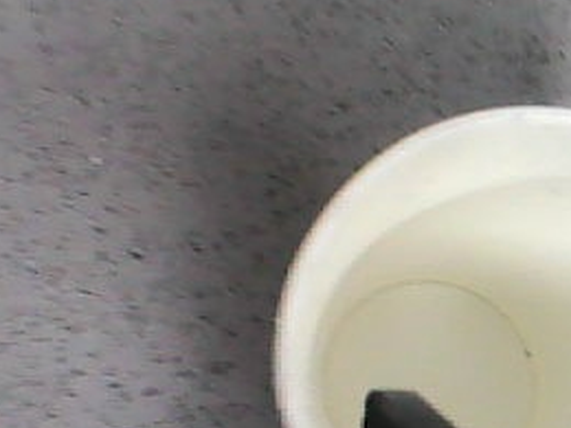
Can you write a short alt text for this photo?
A pale, round, open container seen from above on a speckled grey surface.

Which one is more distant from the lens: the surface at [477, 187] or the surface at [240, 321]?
the surface at [240, 321]

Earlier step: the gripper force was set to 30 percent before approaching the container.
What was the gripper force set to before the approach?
The gripper force was set to 30 percent.

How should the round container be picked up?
Grip its rim gently and keep it upright

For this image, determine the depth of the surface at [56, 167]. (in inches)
12.5 inches

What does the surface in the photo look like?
Grey with dark speckles

